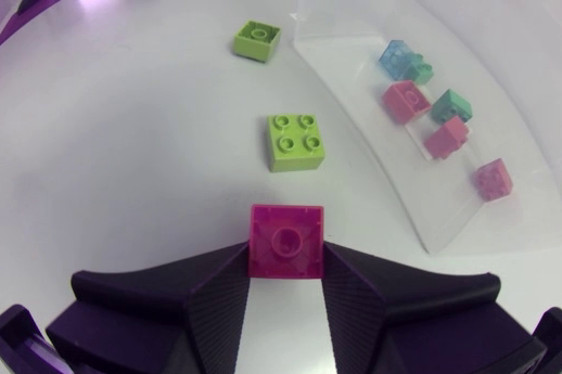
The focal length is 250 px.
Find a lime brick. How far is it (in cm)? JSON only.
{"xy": [296, 141], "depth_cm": 14.6}
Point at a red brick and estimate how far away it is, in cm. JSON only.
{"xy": [285, 241], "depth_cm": 10.4}
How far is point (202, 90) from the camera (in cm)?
17.1
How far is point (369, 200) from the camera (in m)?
0.163
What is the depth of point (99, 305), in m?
0.035
